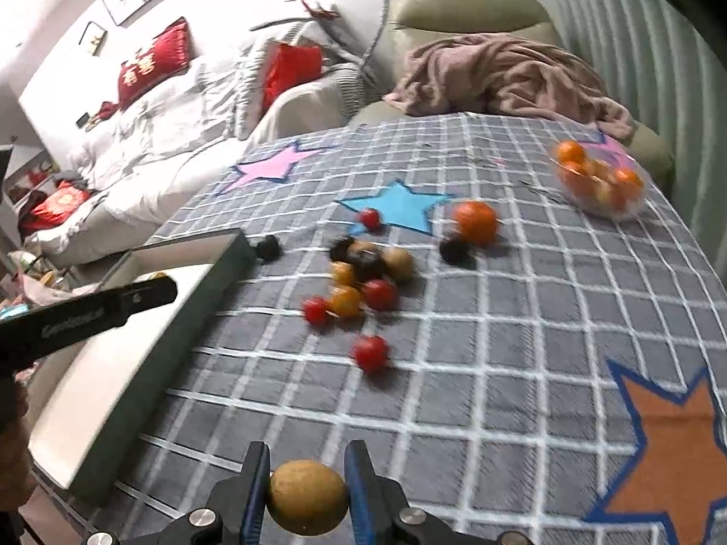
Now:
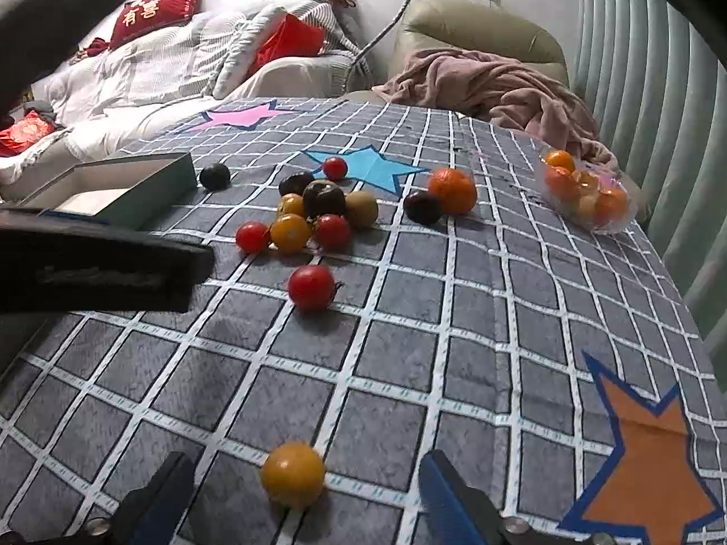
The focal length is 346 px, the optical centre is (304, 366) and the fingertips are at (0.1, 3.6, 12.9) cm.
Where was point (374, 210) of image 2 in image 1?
[411, 263]
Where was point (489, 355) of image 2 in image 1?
[520, 384]
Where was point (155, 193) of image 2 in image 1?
[223, 275]
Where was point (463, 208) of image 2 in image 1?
[489, 239]
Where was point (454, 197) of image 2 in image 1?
[479, 232]
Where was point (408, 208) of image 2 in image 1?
[442, 252]
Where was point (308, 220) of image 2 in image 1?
[358, 289]
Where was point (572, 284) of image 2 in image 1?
[595, 289]
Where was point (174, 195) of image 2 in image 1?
[237, 270]
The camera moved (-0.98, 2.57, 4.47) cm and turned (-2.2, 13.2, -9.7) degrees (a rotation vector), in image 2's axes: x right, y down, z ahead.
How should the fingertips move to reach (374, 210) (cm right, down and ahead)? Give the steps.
Match in image 1: (411, 263)
Lens distortion: too large to triangulate
Depth by eye ≈ 20.2 cm
Right of the camera ≈ 4.4 cm
Down from the camera ≈ -10.0 cm
Offset = (right, down, depth) - fingertips = (4.4, -10.0, 20.2) - (0.1, 3.6, 12.9) = (4.3, -13.6, 7.3) cm
Between the fingers? no
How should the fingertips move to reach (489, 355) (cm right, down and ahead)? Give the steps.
Match in image 1: (520, 384)
Lens distortion: too large to triangulate
Depth by eye ≈ 14.8 cm
Right of the camera ≈ 8.8 cm
Down from the camera ≈ -0.5 cm
Offset = (right, down, depth) - fingertips = (8.8, -0.5, 14.8) - (0.1, 3.6, 12.9) = (8.7, -4.1, 1.9) cm
Between the fingers? no
